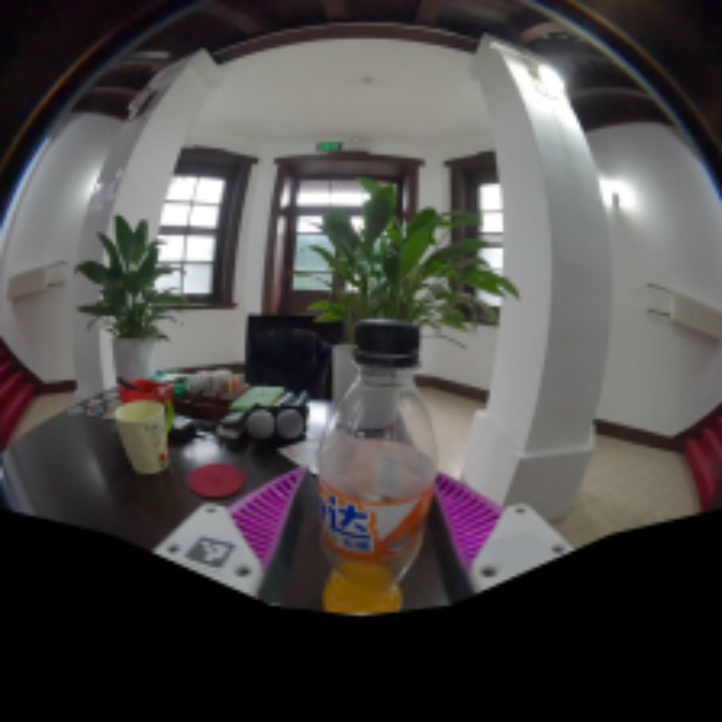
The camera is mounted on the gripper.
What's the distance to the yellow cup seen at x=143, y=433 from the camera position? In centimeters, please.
approx. 29.6 centimeters
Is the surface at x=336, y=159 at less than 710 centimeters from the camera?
yes
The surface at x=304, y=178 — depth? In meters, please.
approx. 3.363 meters
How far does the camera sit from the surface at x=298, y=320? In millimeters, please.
approx. 1189 millimeters
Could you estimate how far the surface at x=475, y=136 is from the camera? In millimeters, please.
approx. 2455 millimeters
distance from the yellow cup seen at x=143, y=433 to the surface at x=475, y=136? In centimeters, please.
approx. 401.5 centimeters
